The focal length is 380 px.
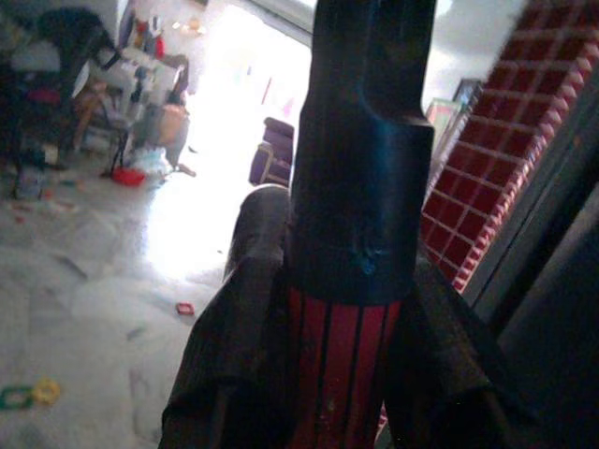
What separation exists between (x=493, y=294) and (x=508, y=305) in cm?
3.1

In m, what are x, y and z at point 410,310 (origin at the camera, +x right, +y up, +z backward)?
(0.018, -0.014, -0.063)

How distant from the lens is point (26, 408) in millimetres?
969

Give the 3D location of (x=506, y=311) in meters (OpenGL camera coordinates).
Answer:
(0.352, -0.153, -0.654)

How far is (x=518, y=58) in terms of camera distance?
2.144ft

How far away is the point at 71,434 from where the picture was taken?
0.951 m

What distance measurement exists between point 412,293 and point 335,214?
0.067 feet

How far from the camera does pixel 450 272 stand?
66.7cm

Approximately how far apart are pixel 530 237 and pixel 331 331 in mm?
679

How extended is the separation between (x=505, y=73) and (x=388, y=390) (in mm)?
755

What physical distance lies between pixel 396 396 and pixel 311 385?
1.4cm

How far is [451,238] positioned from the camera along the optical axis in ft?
2.238

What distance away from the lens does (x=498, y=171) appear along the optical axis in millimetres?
635

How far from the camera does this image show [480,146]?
2.222 ft

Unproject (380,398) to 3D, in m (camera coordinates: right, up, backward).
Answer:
(0.014, -0.031, -0.066)

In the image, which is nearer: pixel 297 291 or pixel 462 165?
pixel 297 291

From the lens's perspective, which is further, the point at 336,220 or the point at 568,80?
the point at 568,80

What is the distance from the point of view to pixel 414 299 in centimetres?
6.4

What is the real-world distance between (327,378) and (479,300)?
68.2 cm

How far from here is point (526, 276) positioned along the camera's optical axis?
64.1cm

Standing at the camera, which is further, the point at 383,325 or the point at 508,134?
the point at 508,134
